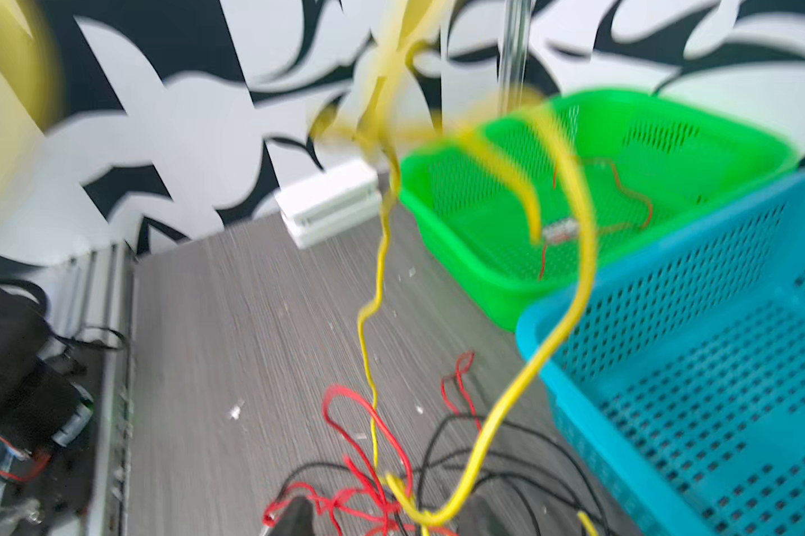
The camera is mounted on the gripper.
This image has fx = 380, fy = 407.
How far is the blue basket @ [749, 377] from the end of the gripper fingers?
37.3 cm
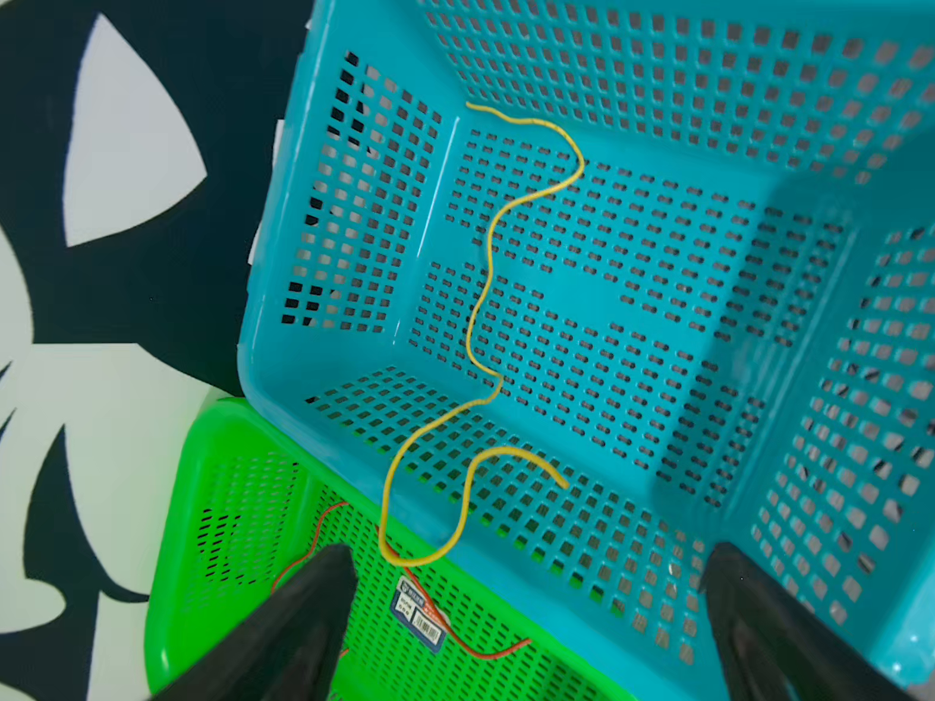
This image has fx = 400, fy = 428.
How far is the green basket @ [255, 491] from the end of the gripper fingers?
33.4 cm
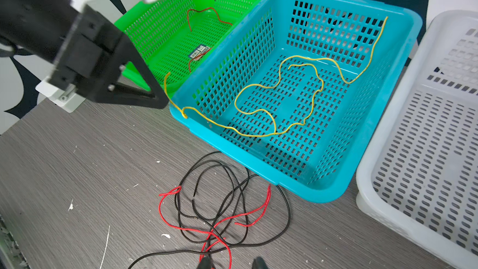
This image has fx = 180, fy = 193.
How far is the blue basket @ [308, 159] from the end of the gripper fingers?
25.8 cm
